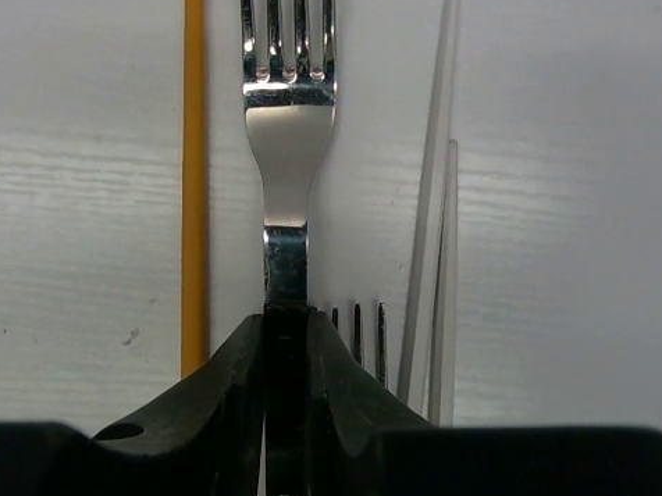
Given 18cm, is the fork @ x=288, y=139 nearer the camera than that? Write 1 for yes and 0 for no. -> 1
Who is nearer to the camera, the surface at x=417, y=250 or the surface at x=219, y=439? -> The surface at x=219, y=439 is closest.
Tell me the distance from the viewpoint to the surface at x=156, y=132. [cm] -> The surface at x=156, y=132 sits about 14.6cm away.
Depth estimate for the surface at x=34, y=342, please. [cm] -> It's 15.4cm away.
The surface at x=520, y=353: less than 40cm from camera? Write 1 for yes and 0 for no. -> 1
